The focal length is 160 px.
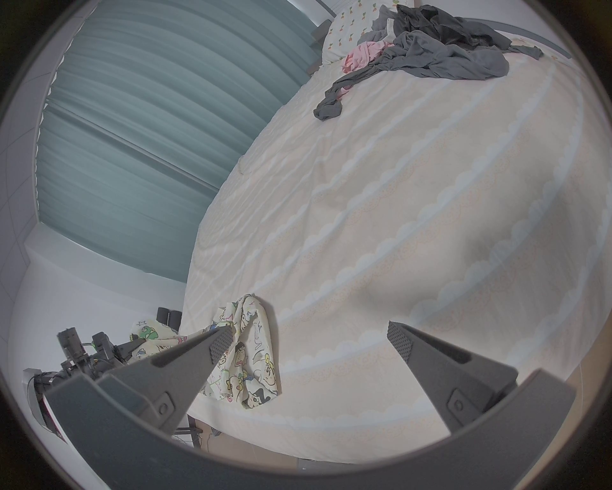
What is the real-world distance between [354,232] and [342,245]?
2.3 centimetres

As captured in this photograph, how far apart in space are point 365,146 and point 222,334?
0.995 ft

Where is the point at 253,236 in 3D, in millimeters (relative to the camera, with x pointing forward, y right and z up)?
(398, -128, 22)

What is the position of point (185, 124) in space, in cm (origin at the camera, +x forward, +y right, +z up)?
(95.7, -97.5, 98.0)

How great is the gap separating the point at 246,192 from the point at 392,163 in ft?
1.77

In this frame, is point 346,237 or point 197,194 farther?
point 197,194

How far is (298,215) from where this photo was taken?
296 mm

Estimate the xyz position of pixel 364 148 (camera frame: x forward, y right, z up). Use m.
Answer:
(0.240, 0.097, 0.160)

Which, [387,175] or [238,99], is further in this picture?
[238,99]

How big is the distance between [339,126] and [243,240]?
377 mm

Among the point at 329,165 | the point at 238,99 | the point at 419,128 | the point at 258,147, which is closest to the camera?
the point at 419,128

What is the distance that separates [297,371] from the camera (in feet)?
0.59

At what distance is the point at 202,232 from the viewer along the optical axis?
1100 mm

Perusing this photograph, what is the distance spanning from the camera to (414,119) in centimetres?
18.4

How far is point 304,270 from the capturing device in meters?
0.24

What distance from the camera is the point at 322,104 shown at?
1.231 ft

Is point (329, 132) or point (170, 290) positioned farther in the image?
point (170, 290)

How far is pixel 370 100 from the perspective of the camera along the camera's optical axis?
27.3 centimetres

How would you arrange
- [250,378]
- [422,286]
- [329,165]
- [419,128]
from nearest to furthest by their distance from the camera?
[422,286] → [419,128] → [250,378] → [329,165]

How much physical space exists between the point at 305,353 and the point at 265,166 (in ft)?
1.86

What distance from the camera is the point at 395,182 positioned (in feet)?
0.60

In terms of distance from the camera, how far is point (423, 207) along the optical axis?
0.15 meters

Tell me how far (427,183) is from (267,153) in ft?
1.95
